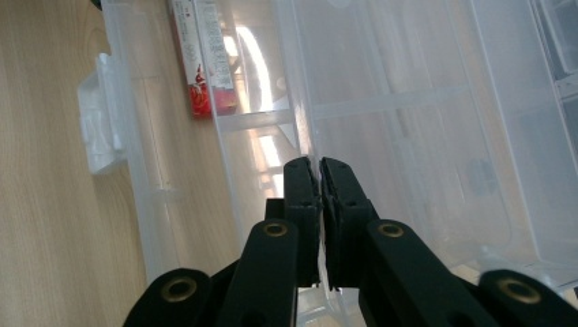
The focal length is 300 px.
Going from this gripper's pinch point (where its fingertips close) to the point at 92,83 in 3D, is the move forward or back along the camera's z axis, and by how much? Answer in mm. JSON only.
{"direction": "forward", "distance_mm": 98}

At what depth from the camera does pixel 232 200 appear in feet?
0.894

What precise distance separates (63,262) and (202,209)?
11.5 centimetres

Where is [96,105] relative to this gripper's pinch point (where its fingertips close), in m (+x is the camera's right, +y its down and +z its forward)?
(-0.147, -0.050, 0.099)

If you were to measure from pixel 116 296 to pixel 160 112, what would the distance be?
16.3 centimetres

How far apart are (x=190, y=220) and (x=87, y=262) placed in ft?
0.282

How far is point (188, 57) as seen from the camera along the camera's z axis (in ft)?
0.928

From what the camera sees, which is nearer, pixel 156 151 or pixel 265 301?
pixel 265 301

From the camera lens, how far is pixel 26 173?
24.0 cm

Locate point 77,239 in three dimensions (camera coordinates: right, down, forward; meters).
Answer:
(-0.174, 0.062, 0.242)

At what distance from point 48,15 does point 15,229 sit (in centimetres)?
18.8

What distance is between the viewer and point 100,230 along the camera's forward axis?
0.248m

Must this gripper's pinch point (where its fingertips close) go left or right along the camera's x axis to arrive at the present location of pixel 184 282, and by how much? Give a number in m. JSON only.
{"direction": "left", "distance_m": 0.030}

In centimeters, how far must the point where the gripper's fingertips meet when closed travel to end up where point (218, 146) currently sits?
18.9

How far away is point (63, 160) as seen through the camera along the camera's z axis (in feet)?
0.817

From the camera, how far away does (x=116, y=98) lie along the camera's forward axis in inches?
7.17

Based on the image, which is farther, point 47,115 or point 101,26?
point 101,26

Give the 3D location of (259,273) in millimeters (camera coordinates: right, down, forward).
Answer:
(-6, 22, 59)

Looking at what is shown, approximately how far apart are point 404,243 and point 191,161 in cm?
24.0

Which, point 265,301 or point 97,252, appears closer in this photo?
point 265,301

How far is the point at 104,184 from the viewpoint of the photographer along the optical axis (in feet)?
0.834

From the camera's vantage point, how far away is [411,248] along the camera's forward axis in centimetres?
6.6

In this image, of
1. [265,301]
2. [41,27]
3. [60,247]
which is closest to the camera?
[265,301]

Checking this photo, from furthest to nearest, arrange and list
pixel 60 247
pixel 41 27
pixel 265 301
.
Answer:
pixel 41 27 → pixel 60 247 → pixel 265 301

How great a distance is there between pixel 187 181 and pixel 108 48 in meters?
0.145

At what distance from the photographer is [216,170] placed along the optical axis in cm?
28.1

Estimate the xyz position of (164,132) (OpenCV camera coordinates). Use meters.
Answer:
(-0.115, -0.029, 0.274)
